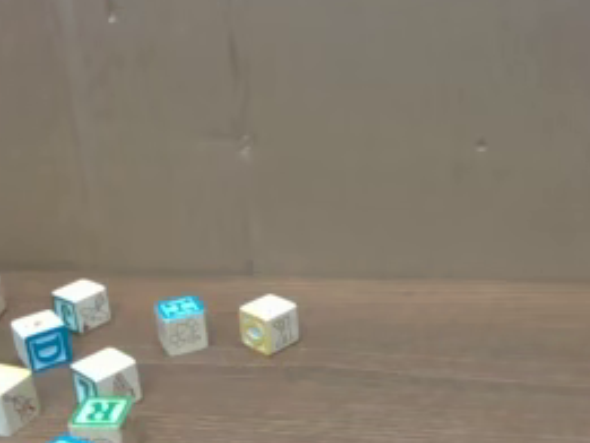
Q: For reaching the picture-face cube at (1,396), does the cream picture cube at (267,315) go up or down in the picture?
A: down
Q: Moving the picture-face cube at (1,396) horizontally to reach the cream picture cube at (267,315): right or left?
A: right
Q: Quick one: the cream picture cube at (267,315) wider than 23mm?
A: yes
